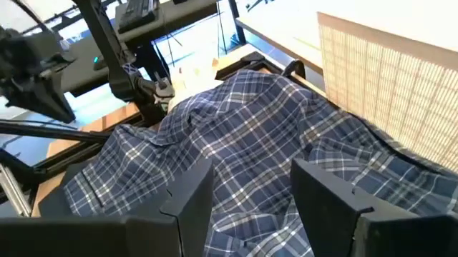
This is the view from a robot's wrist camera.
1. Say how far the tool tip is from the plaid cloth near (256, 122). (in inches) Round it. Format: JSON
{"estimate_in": 14}
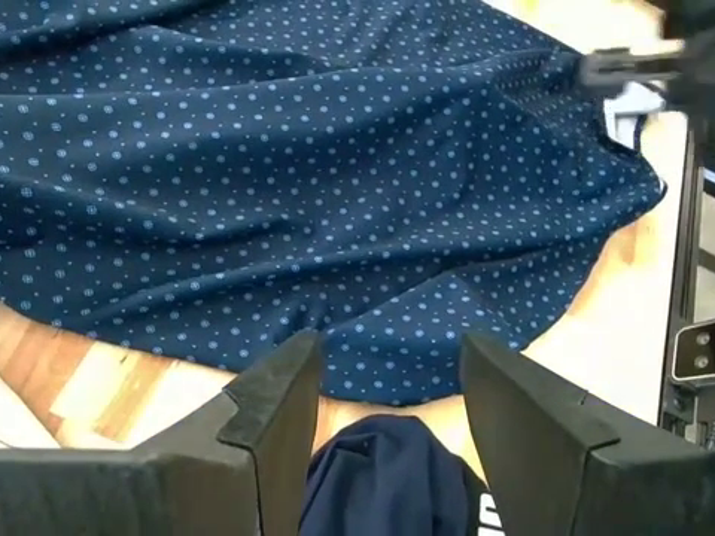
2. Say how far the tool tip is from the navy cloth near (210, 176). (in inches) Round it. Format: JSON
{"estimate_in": 9}
